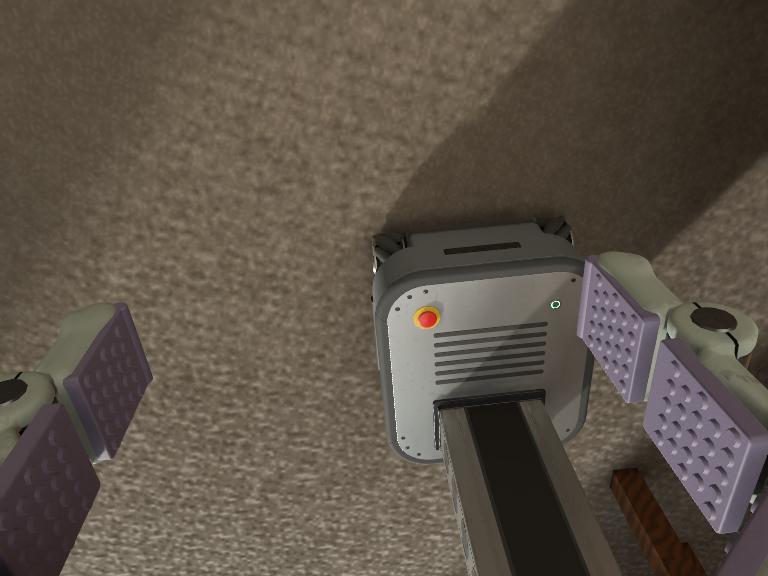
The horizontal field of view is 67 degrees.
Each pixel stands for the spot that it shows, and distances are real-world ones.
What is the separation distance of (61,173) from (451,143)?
2.447 feet

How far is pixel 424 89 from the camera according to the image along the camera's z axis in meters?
1.06

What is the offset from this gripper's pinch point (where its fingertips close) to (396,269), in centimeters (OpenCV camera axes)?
(2.7, -4.0, 88.8)

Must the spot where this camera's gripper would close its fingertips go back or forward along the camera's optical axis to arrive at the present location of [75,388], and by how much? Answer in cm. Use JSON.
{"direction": "back", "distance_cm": 3.1}

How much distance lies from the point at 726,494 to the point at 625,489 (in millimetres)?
1683

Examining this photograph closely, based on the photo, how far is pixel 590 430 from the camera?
5.071 feet

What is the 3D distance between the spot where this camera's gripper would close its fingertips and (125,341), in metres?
0.05

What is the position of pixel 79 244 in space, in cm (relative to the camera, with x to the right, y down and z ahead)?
(-61.7, -8.8, 116.6)

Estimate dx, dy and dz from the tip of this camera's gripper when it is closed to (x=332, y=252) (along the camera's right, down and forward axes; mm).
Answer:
(-104, -82, 1079)

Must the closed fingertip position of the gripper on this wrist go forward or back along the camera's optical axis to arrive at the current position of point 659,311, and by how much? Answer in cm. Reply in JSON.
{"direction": "back", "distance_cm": 2.7}

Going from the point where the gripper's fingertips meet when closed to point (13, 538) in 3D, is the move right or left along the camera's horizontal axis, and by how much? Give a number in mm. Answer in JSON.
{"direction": "left", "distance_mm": 50}

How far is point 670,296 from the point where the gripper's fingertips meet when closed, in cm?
6.8

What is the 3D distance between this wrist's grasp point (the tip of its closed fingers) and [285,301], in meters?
1.15

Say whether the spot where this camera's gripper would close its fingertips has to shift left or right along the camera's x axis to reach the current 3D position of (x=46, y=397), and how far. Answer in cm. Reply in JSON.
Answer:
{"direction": "left", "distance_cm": 5.6}

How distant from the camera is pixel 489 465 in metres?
0.98

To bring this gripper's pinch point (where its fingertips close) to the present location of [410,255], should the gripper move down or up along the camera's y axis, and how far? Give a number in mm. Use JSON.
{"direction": "up", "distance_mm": 66}

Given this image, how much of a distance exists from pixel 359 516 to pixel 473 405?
731 mm

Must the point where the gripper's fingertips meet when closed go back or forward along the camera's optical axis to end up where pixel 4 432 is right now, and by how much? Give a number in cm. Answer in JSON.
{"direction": "back", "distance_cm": 4.3}

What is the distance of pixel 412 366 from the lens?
3.524 ft

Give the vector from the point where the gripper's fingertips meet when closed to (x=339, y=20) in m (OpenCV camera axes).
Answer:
(-0.072, -0.469, 0.854)
